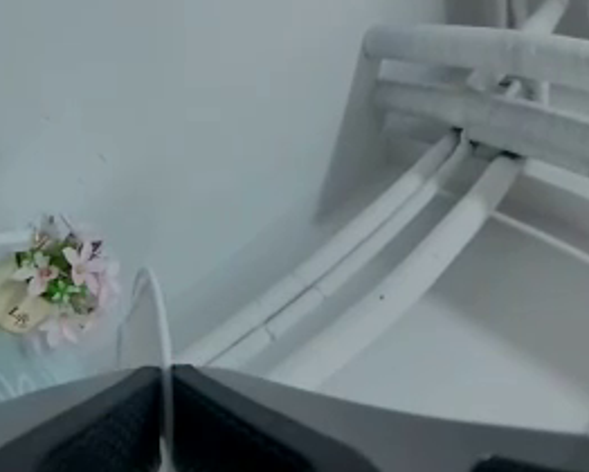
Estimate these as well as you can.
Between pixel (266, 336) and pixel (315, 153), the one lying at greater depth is pixel (315, 153).
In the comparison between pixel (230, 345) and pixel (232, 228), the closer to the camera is pixel (230, 345).
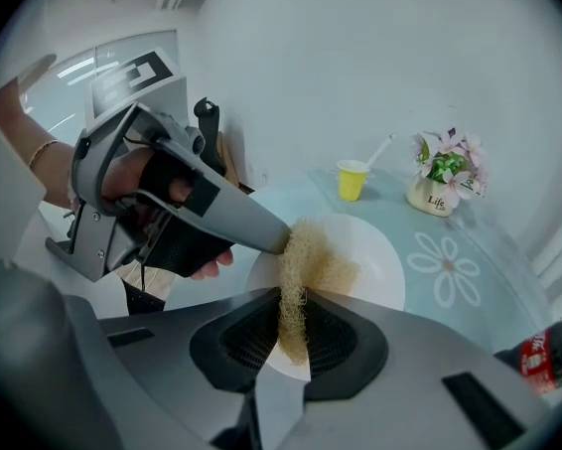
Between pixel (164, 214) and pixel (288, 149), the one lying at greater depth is pixel (288, 149).
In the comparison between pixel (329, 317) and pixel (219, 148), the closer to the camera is pixel (329, 317).
